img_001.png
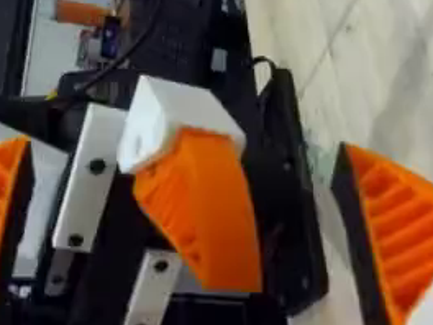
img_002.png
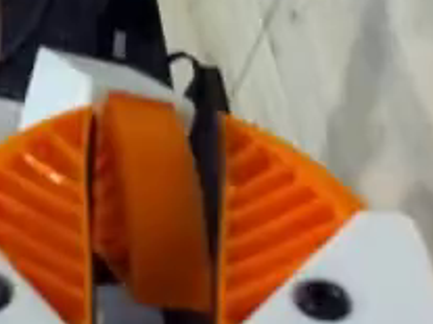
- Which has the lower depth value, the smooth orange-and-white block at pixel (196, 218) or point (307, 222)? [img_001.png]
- the smooth orange-and-white block at pixel (196, 218)
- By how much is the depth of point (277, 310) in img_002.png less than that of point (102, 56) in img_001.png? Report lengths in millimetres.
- 1940 mm
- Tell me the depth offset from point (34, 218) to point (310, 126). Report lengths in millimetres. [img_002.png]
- 279 mm
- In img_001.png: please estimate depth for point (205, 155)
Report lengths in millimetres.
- 217 mm
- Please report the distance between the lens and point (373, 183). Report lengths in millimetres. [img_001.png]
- 164 mm
